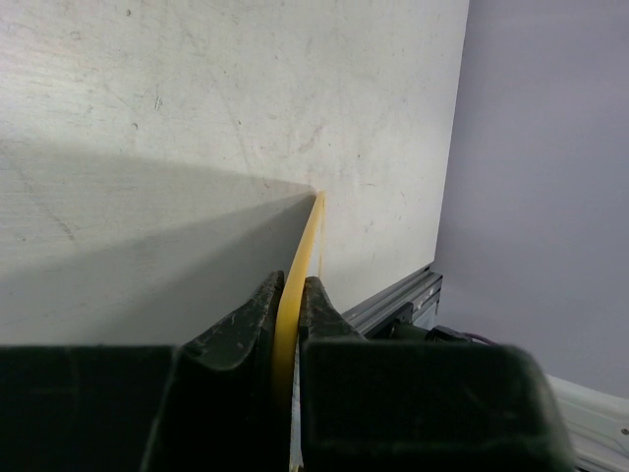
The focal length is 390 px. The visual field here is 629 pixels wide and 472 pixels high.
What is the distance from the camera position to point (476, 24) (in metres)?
0.73

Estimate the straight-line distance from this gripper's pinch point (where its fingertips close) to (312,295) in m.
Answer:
0.03

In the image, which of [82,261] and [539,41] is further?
[539,41]

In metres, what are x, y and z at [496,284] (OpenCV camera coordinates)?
(0.385, 0.091, 0.778)

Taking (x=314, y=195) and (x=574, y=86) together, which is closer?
(x=314, y=195)

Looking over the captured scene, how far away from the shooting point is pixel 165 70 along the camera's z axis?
0.718 ft

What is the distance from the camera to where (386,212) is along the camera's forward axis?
53.5cm

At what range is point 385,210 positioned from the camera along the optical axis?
531 millimetres

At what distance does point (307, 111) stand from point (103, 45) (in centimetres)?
18.3

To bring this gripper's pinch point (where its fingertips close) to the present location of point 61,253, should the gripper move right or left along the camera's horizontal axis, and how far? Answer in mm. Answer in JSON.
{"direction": "left", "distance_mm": 117}

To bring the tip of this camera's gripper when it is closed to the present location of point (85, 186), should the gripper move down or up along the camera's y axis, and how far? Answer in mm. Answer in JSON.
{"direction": "up", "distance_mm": 44}

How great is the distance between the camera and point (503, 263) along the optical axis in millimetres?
764

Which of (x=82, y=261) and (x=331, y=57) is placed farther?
(x=331, y=57)

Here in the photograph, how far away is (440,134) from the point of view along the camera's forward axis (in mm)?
683

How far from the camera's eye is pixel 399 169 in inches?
21.52

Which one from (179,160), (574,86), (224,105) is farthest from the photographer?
(574,86)

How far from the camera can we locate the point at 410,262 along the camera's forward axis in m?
0.66

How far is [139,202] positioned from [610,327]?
0.81 meters

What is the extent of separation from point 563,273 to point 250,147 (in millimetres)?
684

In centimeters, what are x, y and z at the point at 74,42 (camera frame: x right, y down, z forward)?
(-10.9, -9.2, 17.8)

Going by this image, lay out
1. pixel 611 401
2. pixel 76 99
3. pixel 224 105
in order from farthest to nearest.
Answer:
pixel 611 401 > pixel 224 105 > pixel 76 99

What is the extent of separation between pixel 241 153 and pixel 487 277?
670mm

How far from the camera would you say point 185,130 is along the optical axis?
237 mm

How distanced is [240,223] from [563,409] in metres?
0.44

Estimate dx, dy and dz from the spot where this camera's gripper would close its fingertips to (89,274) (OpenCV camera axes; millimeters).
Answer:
(-110, 2, 54)

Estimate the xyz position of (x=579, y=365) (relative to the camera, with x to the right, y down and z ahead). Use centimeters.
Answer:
(51.3, 23.6, 71.8)

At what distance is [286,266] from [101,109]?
20.5 centimetres
